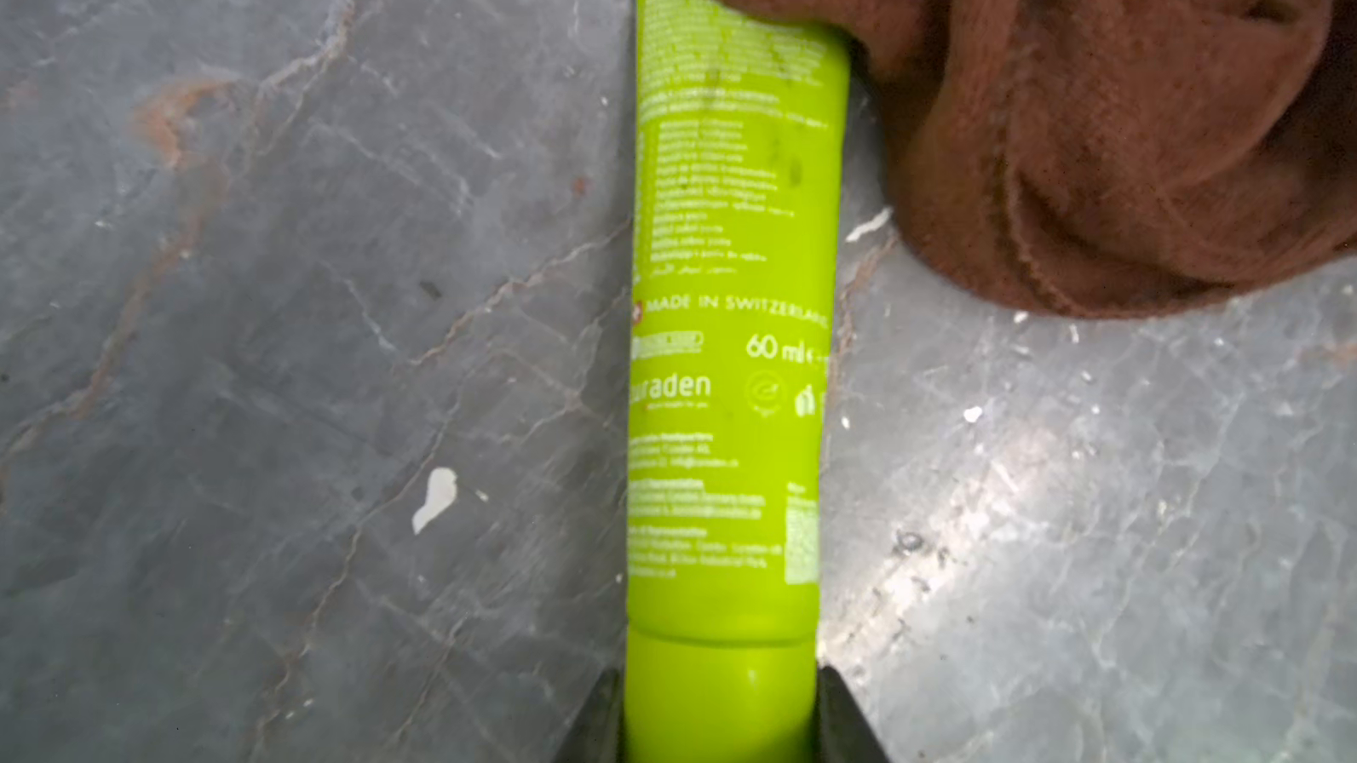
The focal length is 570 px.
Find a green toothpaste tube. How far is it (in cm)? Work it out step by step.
Location: (725, 383)
Edge pixels: (629, 393), (825, 397)
Span in pixels = √((825 - 629)² + (397 - 393)²) = 196 px
Actual span ≈ 3.1 cm
Distance = focal length · actual span / span in pixels = 570 · 3.1 / 196 = 9.0 cm
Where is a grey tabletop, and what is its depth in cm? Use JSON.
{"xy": [256, 296], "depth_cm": 10.6}
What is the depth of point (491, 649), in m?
0.104
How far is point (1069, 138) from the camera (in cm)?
9.9
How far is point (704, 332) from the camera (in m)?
0.087
